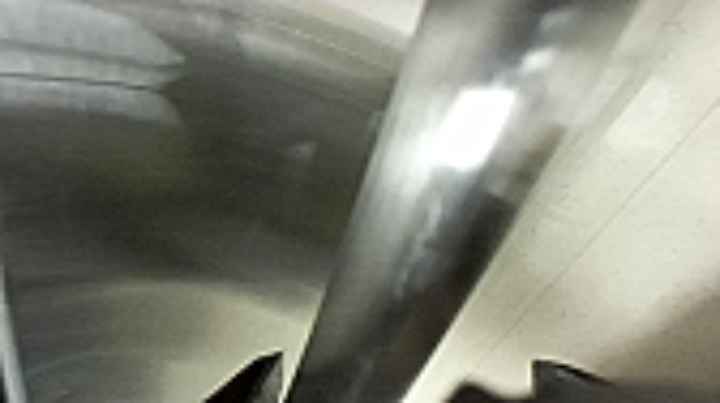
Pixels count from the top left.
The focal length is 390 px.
### Give me the depth of the surface at x=297, y=32. Measure in metres. A rough figure will do.
0.21 metres

### the camera and the surface at x=589, y=160 more than 1 metre apart? Yes or no?
no

### What's the camera's distance to the surface at x=657, y=220 in metres? A rough figure will do.
0.70 metres

### Depth reading at the surface at x=666, y=315 in metres? A rough figure will do.
0.73 metres

